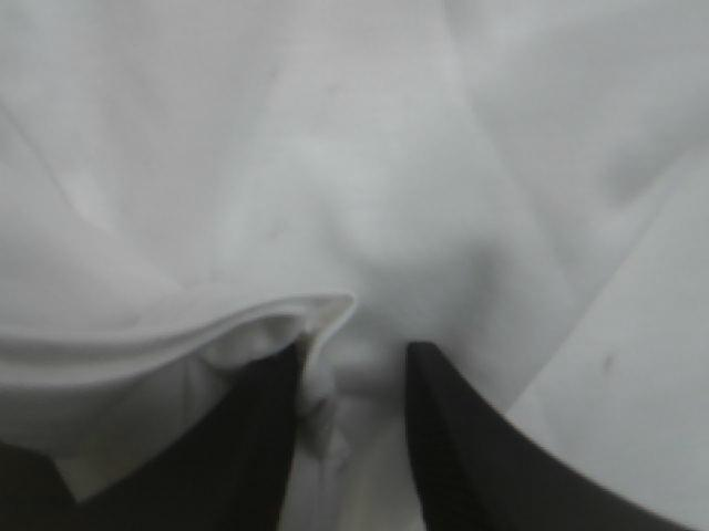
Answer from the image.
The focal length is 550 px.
Operator: whats the distance gripper tips -> the hem at pixel (322, 304)
Report lengths in cm. Reply in plain English.
Robot: It's 2.0 cm.
